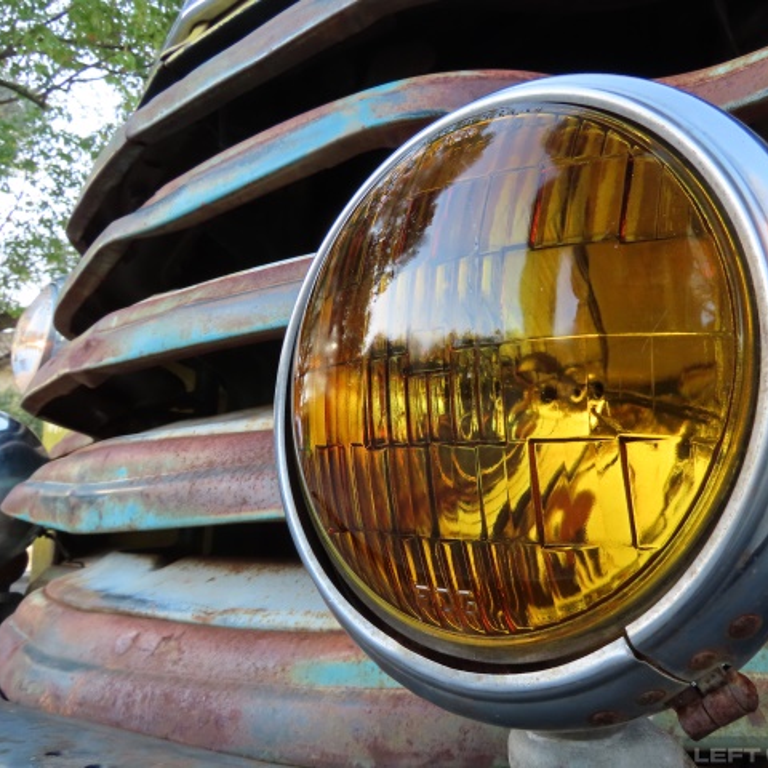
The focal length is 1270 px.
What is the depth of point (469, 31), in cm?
61.6
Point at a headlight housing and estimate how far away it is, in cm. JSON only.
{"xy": [568, 402], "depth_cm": 32.0}
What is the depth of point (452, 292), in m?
0.339
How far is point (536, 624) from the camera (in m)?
0.328
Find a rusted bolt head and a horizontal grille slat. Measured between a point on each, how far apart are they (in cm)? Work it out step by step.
Rusted bolt head: pixel (719, 706), depth ≈ 32.8 cm
Horizontal grille slat: pixel (276, 168), depth ≈ 54.4 cm
Gap across the image ≈ 23.2 cm
Depth gap = 54.4 - 32.8 = 21.6 cm
Distance = √(gap across the image² + depth gap²) = √(23.2² + 21.6²) = 31.7 cm
